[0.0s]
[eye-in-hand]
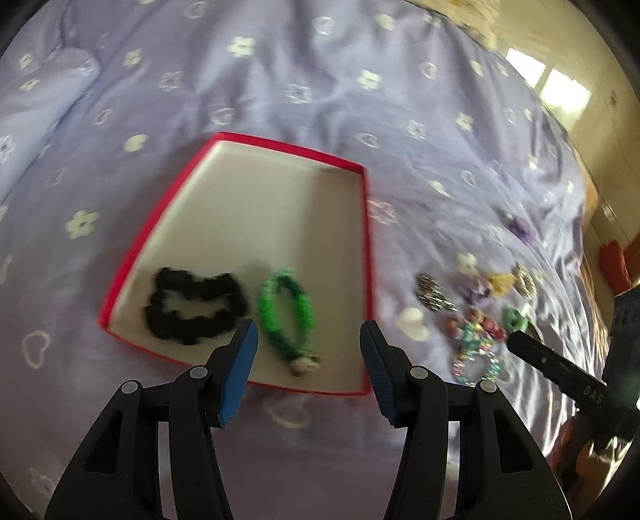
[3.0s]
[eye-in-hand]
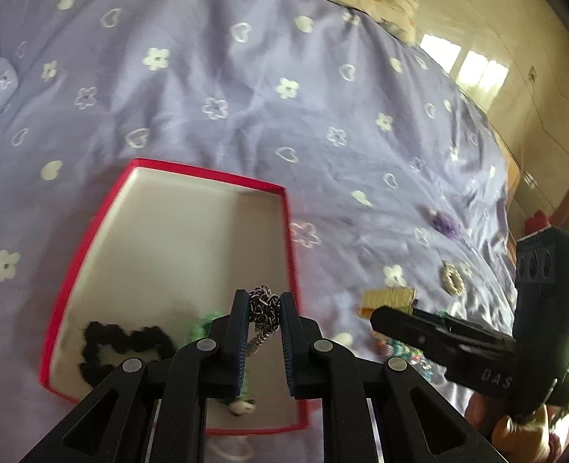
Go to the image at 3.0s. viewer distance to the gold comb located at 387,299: 15.7 centimeters.
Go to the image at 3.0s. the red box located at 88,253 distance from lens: 18.3 centimeters.
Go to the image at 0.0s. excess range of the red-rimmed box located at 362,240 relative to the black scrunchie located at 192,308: 8.1 centimeters.
